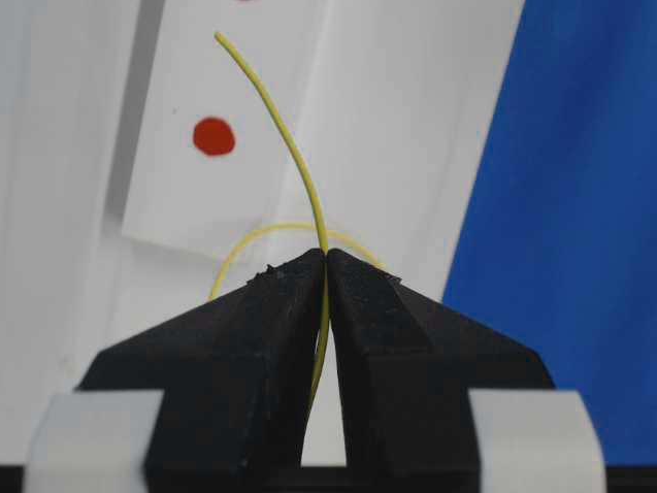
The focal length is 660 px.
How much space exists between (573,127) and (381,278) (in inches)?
8.26

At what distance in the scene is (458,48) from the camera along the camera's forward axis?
28.7 cm

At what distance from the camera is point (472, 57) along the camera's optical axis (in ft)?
0.947

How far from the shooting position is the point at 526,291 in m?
0.313

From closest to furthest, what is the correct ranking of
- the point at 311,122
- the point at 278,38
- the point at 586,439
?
the point at 586,439, the point at 278,38, the point at 311,122

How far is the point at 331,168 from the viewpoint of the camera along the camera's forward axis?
292 millimetres

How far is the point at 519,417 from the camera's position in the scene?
67mm

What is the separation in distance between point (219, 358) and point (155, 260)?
227 millimetres

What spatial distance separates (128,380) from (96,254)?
0.233 m

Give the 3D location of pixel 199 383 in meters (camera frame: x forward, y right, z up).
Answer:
(0.071, -0.014, -0.015)

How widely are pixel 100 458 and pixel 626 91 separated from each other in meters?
0.297

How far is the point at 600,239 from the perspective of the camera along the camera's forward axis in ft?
1.019

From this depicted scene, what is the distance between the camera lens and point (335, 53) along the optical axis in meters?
0.283

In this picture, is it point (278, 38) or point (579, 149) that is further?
point (579, 149)

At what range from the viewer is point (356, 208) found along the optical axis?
0.297m

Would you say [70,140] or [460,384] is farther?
[70,140]

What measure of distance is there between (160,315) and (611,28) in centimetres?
24.0

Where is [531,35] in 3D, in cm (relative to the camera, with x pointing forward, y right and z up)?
(29.1, 9.0, 9.4)

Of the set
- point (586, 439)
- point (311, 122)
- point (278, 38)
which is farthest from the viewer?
point (311, 122)

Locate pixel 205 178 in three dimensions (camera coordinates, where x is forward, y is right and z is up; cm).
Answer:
(26.6, -5.0, 2.7)

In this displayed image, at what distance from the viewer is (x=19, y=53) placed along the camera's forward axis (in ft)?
0.895

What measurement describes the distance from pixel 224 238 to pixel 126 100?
7.2cm

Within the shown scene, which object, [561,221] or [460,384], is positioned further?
[561,221]
